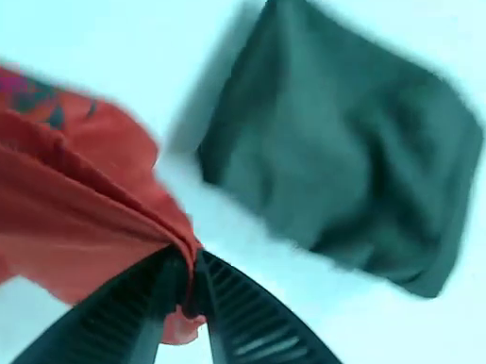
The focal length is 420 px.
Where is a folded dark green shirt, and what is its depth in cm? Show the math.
Location: (343, 160)
Opposite edges: (226, 81), (468, 208)
Apparent size = √((468 - 226)² + (208 - 81)²) = 273 px
True size ≈ 17.6 cm
Depth = focal length · true size / apparent size = 420 · 17.6 / 273 = 27.1 cm
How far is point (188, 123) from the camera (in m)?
0.267
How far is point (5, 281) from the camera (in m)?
0.227
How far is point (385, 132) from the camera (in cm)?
26.9
